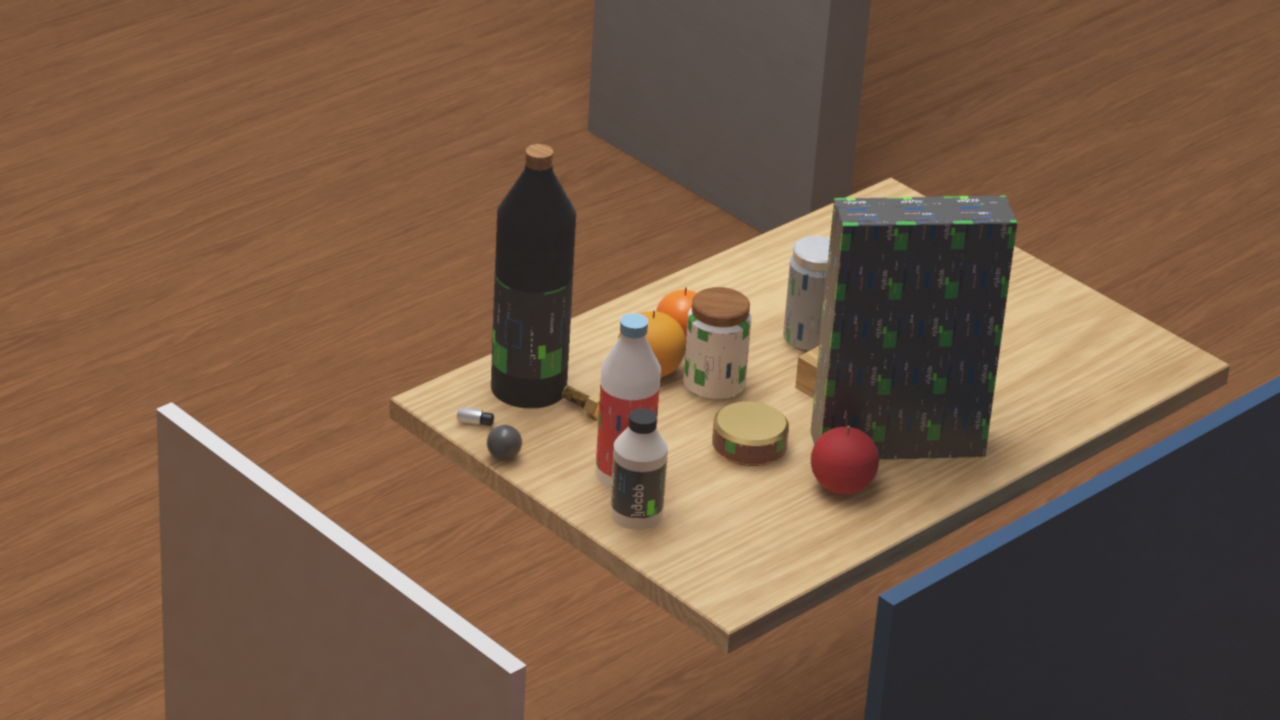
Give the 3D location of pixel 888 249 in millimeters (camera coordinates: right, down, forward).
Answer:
(267, -119, 3562)

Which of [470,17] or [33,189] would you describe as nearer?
[33,189]

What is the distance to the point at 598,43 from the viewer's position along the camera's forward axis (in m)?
5.569

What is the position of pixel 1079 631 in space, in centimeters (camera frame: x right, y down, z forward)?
(46.2, 28.5, 348.6)

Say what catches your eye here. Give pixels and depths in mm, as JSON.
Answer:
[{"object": "bolt", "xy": [583, 401], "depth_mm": 3753}, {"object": "box", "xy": [914, 322], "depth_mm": 3619}]

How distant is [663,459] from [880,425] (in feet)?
0.934

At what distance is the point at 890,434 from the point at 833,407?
0.078 m

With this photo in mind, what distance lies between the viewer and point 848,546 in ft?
11.728

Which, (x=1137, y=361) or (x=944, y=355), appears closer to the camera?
(x=944, y=355)

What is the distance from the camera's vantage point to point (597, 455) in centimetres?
364.2

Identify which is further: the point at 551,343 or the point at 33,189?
the point at 33,189

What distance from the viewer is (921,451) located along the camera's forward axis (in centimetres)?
371.6

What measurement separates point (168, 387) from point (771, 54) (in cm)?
109.5

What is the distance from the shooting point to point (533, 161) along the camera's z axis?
11.881 feet

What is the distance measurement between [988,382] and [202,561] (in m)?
0.885

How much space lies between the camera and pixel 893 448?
3709 mm

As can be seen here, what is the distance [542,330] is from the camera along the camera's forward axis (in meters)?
3.707

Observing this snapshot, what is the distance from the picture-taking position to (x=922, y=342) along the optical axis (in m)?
3.635
